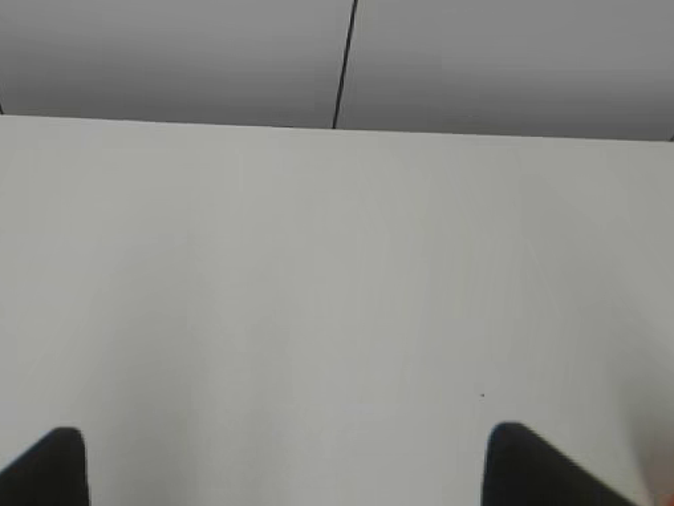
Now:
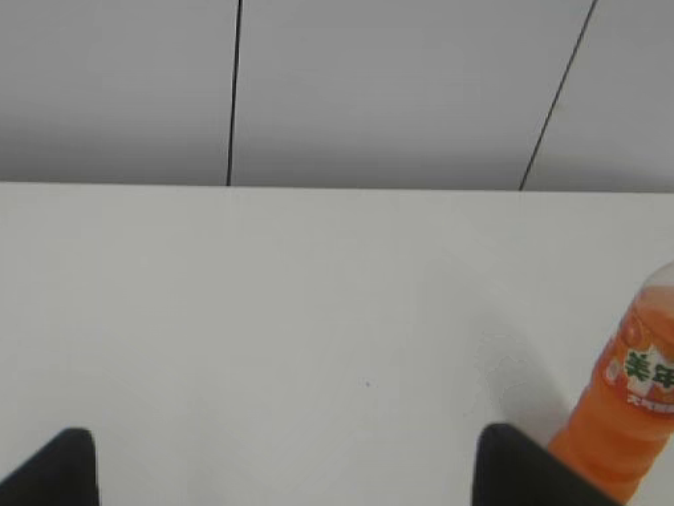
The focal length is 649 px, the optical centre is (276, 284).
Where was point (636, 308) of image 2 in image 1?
out of view
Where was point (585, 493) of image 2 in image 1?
on the gripper
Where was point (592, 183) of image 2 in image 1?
out of view
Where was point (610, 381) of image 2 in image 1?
out of view
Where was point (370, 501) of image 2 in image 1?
out of view
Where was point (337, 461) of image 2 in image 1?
out of view
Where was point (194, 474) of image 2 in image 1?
out of view
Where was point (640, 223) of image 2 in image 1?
out of view
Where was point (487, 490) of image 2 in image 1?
on the gripper
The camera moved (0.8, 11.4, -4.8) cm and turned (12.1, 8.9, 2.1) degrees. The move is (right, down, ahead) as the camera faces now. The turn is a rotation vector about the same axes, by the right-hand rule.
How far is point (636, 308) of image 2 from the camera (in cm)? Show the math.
Match in image 1: out of view, so can't triangulate
Depth ≈ 33.4 cm
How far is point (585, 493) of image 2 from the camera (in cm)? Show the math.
Match in image 1: it moves with the camera, so can't triangulate
Depth ≈ 8.7 cm
